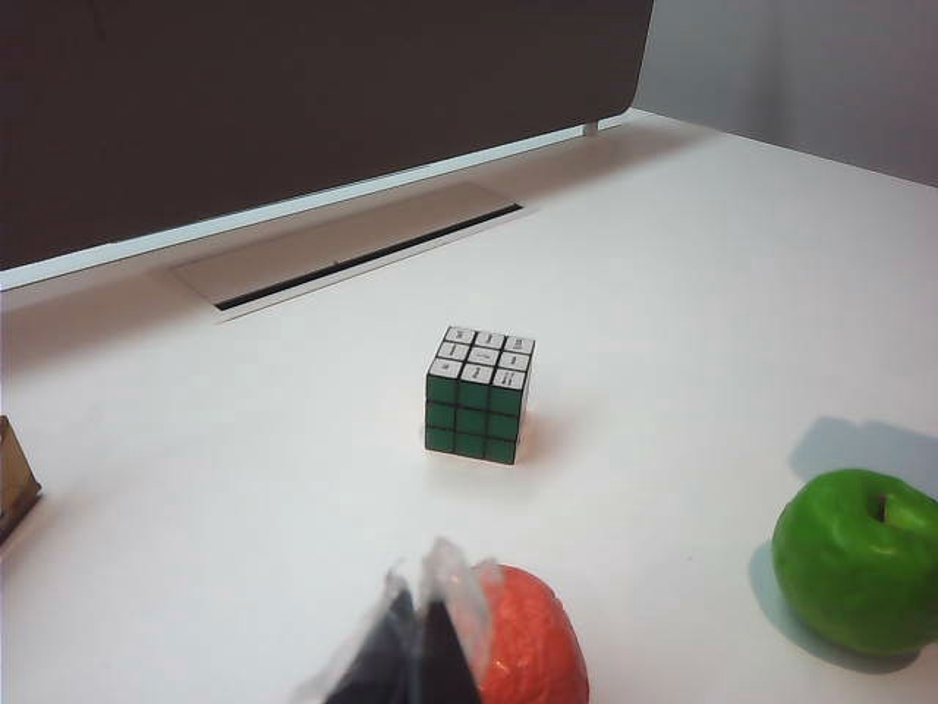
the cube @ (x=479, y=367) offset left or right of the gripper:
right 0.6 cm
the apple @ (x=855, y=541) approach depth from the fingertips:
14.8 cm
camera range to the cube @ (x=479, y=367):
39.1 cm
the apple @ (x=855, y=541) horizontal side vs hand:
right
